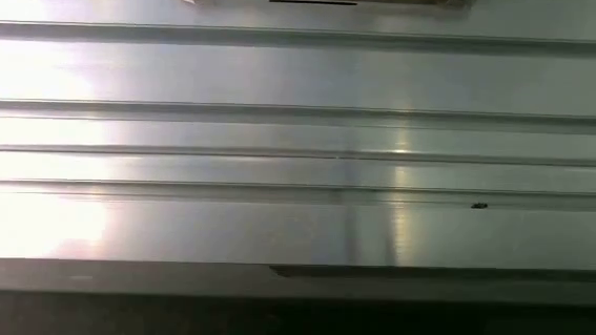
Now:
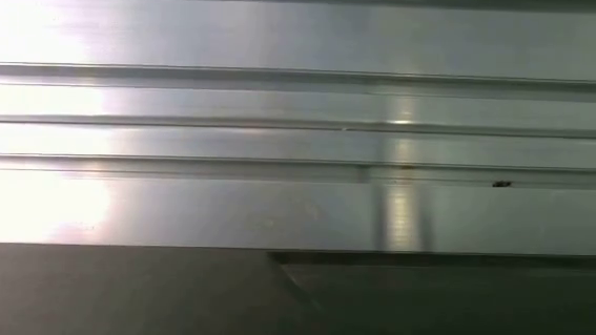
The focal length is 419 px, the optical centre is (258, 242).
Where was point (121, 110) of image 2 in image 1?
[124, 141]
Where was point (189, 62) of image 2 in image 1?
[188, 98]
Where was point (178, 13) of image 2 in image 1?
[177, 55]
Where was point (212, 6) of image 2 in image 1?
[209, 50]
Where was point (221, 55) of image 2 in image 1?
[216, 92]
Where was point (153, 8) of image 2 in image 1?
[156, 51]
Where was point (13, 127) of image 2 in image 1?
[24, 157]
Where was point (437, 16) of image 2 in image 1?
[409, 58]
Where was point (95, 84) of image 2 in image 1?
[101, 118]
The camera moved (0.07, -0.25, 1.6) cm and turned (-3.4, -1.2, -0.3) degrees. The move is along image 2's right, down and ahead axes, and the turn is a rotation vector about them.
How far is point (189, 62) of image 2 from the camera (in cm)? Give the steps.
Same point in image 1: (188, 98)
Lens distortion: small
Corrected for the turn = (188, 98) rotated by (3.4, 1.2, 0.3) degrees = (196, 70)
Parallax in y = 70 − 62 = 8 px, too small to triangulate
Depth by eye ≈ 18.4 cm
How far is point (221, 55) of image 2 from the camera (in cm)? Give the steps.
Same point in image 1: (216, 92)
Lens distortion: small
Corrected for the turn = (216, 92) rotated by (3.4, 1.2, 0.3) degrees = (225, 63)
Parallax in y = 63 − 55 = 8 px, too small to triangulate
Depth by eye ≈ 18.4 cm
